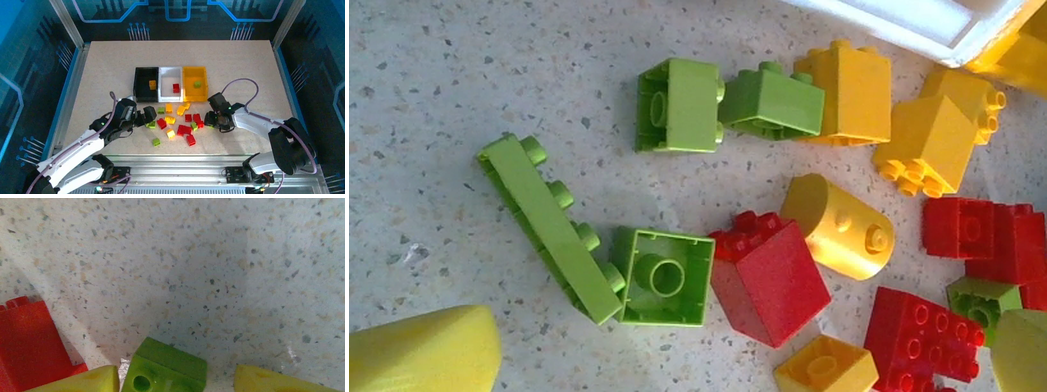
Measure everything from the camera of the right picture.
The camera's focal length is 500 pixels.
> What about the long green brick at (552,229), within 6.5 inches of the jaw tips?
yes
